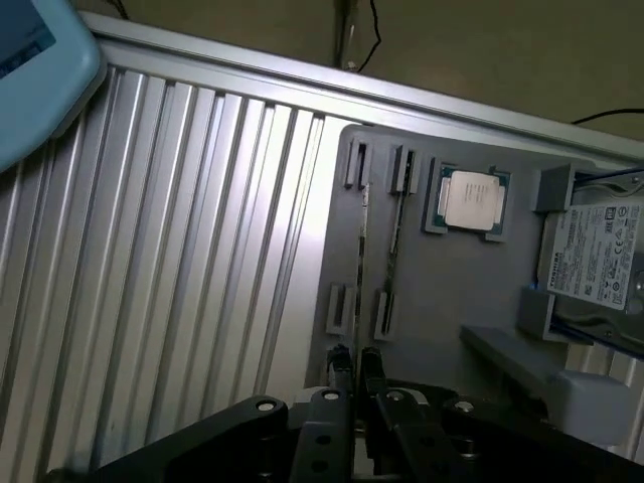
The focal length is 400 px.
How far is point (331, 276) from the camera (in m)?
0.31
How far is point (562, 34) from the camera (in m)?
1.20
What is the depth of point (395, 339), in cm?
31.1
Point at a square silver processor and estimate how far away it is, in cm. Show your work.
Position in the image: (470, 201)
Edges: (440, 196), (502, 205)
Apparent span = sqrt((502 - 440)^2 + (205 - 196)^2) = 63 px
True span ≈ 4.8 cm
Depth = focal length * true span / apparent span = 400 * 4.8 / 63 = 30.5 cm
